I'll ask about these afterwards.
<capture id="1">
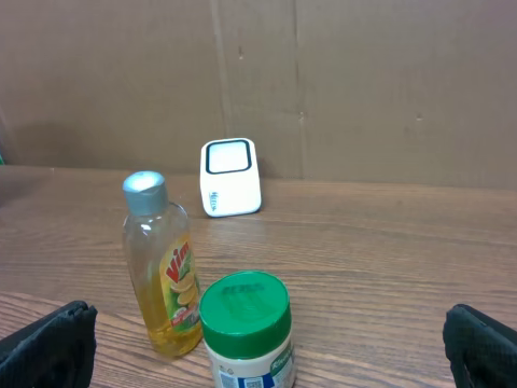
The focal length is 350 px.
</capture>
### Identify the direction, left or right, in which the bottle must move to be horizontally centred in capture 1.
right

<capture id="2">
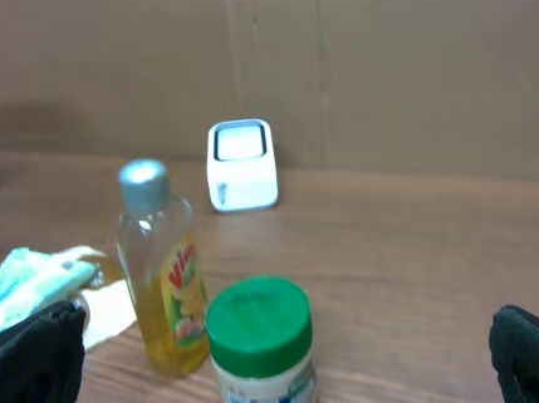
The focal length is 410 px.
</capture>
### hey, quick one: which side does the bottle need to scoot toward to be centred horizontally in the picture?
right

